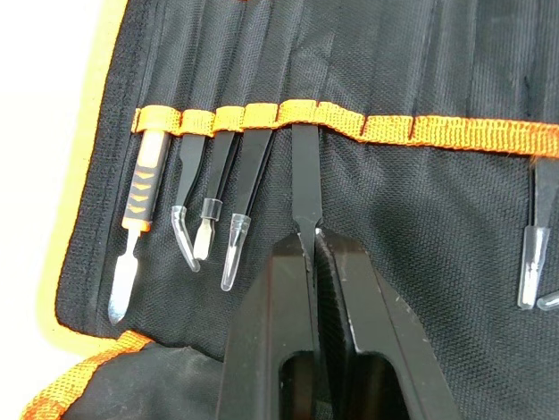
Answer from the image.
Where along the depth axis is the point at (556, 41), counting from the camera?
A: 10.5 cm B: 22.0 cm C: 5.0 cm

A

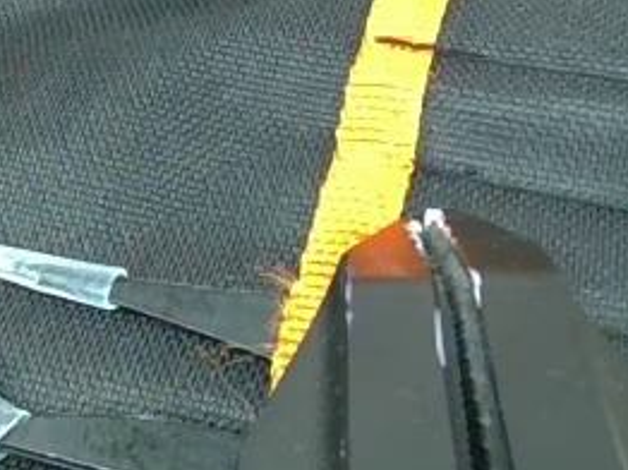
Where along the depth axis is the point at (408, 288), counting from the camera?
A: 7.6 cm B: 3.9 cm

A

